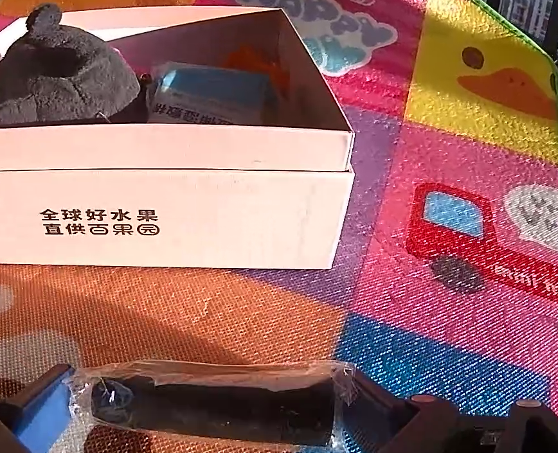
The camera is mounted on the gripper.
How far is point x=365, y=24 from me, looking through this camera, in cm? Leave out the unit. 39.9
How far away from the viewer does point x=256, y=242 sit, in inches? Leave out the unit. 7.8
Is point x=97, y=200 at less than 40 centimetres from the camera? Yes.
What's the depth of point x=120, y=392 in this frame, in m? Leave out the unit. 0.116
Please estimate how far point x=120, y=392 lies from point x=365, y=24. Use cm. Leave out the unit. 38.1
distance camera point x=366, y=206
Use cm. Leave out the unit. 25.9
